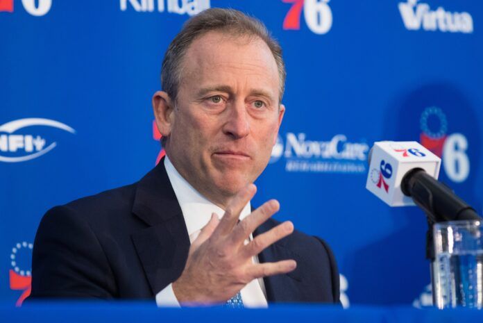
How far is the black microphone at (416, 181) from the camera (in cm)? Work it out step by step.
Opposite edges: (367, 177), (481, 218)
Physical size across the line of sight: about 15.2 cm
Size in the image = sqrt((481 - 367)^2 + (218 - 177)^2) = 121 px
Focal length: about 3190 px
Depth = focal length * physical size / size in the image = 3190 * 15.2 / 121 = 400.7 cm
